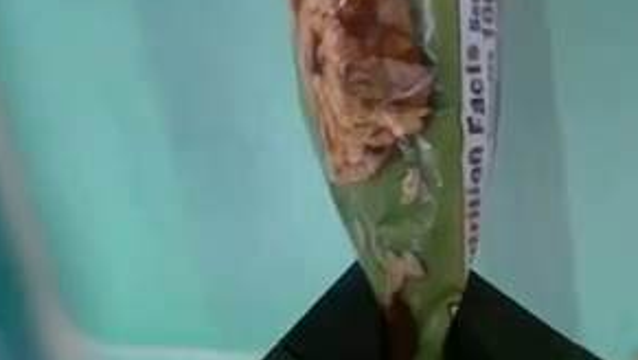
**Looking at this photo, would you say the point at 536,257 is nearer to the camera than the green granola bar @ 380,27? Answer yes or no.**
No

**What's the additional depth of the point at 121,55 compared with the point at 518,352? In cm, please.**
17.0cm

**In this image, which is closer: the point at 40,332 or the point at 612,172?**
The point at 612,172

